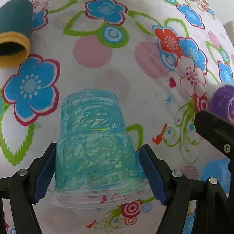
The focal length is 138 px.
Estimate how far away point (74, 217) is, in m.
0.14
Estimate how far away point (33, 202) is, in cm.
5.7
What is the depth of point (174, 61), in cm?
18.6
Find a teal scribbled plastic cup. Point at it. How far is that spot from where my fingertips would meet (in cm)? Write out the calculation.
Where the fingertips would meet: pixel (98, 144), depth: about 13.1 cm
Teal scribbled plastic cup: pixel (95, 145), depth: about 7.9 cm
Forward = object depth - fingertip depth = 7.9 - 13.1 = -5.2 cm
Right of the fingertips: about -0.2 cm
Down from the fingertips: about -1.3 cm
Total distance = sqrt(forward^2 + right^2 + down^2) = sqrt((-5.2)^2 + (-0.2)^2 + (-1.3)^2) = 5.4 cm
